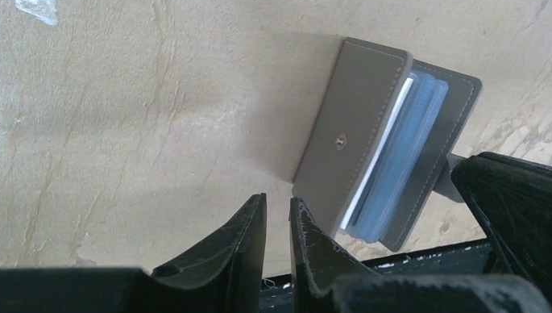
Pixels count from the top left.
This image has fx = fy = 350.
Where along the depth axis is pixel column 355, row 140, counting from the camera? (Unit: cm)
18.4

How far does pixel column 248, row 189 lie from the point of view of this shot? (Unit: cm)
23.0

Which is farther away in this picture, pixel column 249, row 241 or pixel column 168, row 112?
pixel column 168, row 112

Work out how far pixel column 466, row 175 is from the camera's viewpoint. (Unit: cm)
12.7

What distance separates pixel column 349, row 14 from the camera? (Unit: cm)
20.2

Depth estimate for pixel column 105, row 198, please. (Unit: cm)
19.8

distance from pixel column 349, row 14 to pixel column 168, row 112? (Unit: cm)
11.9

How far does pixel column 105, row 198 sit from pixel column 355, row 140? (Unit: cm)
14.2

